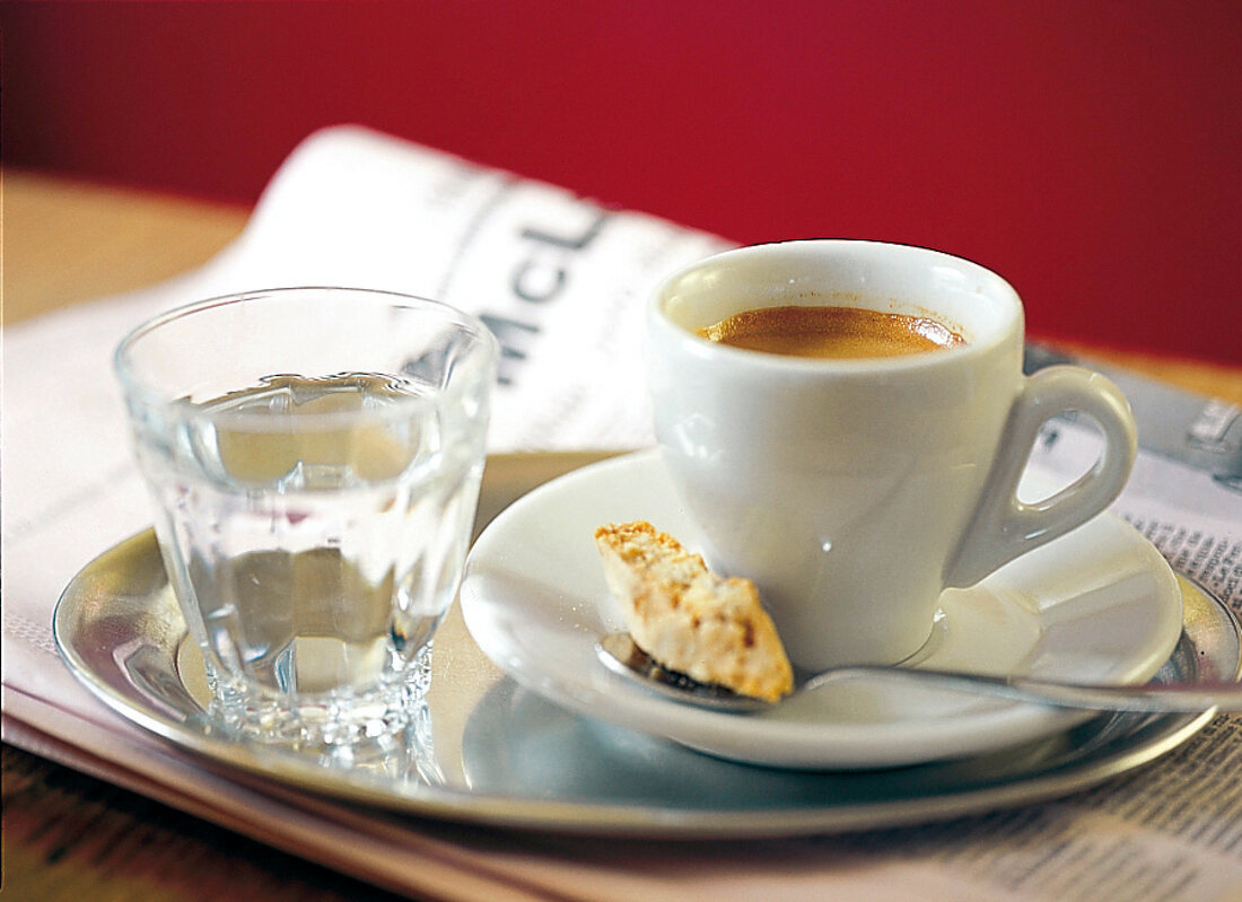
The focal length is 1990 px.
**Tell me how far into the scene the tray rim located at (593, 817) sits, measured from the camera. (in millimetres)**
311 mm.

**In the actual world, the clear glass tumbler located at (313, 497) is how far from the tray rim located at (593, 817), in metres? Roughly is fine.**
0.07 m.

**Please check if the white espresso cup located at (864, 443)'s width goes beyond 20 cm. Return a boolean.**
False

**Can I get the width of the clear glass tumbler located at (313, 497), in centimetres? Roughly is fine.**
6 cm.

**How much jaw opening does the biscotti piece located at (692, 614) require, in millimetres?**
18 mm.

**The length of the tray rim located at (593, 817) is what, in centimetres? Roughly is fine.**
18 cm.

